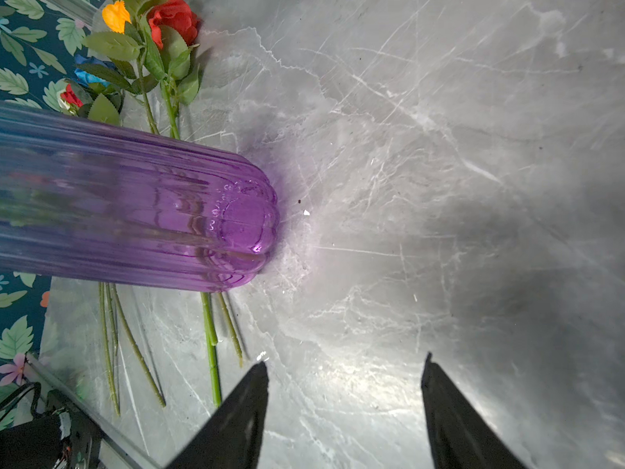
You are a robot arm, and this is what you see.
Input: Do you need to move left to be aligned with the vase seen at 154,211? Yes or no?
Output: Yes.
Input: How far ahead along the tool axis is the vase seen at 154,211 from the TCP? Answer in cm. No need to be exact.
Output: 8
